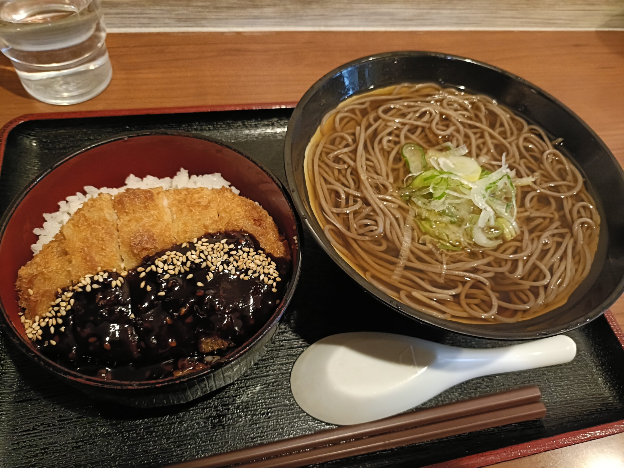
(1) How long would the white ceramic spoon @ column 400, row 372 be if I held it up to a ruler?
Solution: 15.3 centimetres
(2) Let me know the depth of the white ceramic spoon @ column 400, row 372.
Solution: 25.5 centimetres
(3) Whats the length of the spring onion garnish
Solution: 8.3 centimetres
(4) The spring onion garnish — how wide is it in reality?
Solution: 5.4 centimetres
